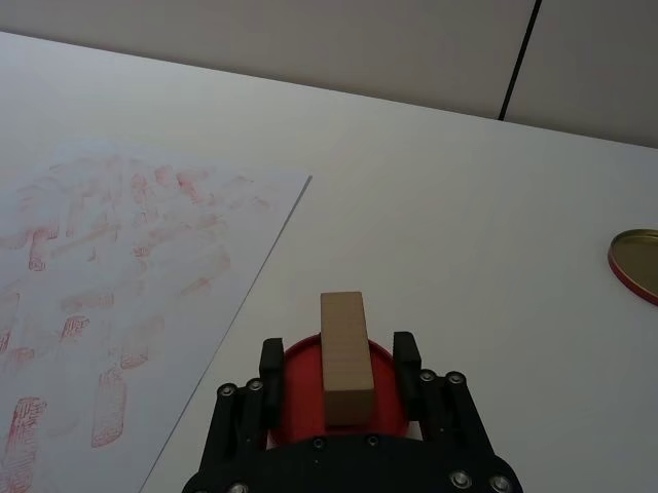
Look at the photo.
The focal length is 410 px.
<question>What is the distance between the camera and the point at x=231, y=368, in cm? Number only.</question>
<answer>19.6</answer>
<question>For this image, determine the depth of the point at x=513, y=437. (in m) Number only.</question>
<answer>0.175</answer>
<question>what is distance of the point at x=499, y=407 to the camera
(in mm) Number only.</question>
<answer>185</answer>
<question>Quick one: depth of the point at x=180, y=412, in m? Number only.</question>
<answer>0.180</answer>
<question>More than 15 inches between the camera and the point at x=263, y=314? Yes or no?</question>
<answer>no</answer>
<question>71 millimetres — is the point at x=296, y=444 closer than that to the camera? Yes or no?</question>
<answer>no</answer>
